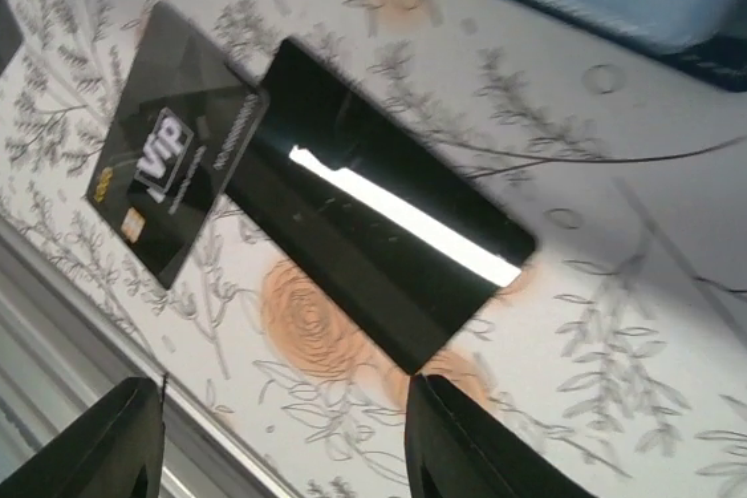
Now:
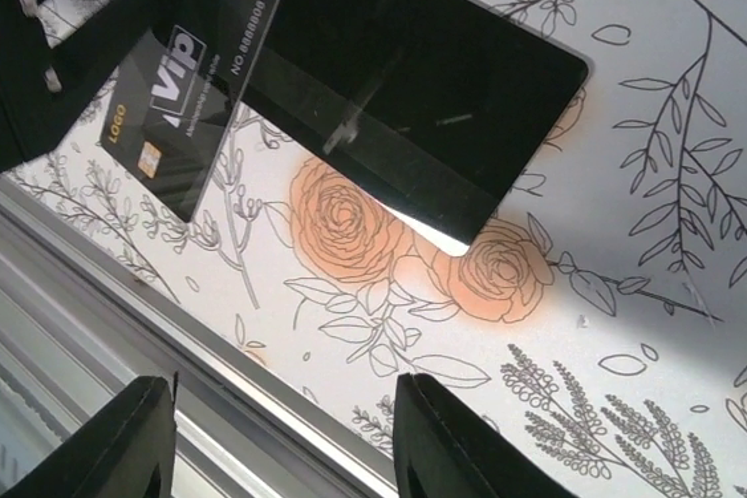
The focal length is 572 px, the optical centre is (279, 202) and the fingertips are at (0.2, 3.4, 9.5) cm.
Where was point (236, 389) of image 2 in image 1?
[210, 437]
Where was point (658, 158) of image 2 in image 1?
[589, 333]
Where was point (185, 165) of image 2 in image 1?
[166, 239]
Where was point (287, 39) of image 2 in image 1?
[268, 148]
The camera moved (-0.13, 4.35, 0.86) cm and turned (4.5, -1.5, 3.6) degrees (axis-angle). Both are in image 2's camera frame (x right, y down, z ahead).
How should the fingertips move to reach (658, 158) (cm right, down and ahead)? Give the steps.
Same point in image 1: (589, 333)
Lens distortion: small
Without the rotation = (589, 333) rotated by (-4.5, 1.5, -3.6) degrees = (625, 362)
Shift in y = 362 - 158 = 204 px
Pixels from centre = 362 - 202 = 160 px
Depth = (focal length * move down - pixels from centre * move ahead) / shift = (572 * 4.35 - 160 * 0.86) / 204 = (2488.2 - 137.6) / 204 = 2350.6 / 204 = 11.5 cm
Right of the camera = (x - centre x) * depth / focal length = (658 - 279) * 11.5 / 572 = 7.6 cm
Down from the camera = (y - centre y) * depth / focal length = (158 - 202) * 11.5 / 572 = -0.9 cm
From the fingertips = (right, down, depth) - fingertips = (7.6, -0.9, 11.5) - (0.2, 3.4, 9.5) = (7.4, -4.3, 2.0) cm
Would closing now pinch that exact spot? no
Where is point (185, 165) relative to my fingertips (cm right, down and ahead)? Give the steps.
Same point in image 1: (166, 239)
Lens distortion: small
Without the rotation = (166, 239) rotated by (-4.5, 1.5, -3.6) degrees = (185, 291)
Shift in y = 291 - 165 = 126 px
Pixels from centre = 291 - 202 = 89 px
Depth = (focal length * move down - pixels from centre * move ahead) / shift = (572 * 4.35 - 89 * 0.86) / 126 = (2488.2 - 76.54) / 126 = 2411.66 / 126 = 19.1 cm
Right of the camera = (x - centre x) * depth / focal length = (185 - 279) * 19.1 / 572 = -3.1 cm
Down from the camera = (y - centre y) * depth / focal length = (165 - 202) * 19.1 / 572 = -1.2 cm
From the fingertips = (right, down, depth) - fingertips = (-3.1, -1.2, 19.1) - (0.2, 3.4, 9.5) = (-3.3, -4.6, 9.6) cm
Would closing now pinch that exact spot? no
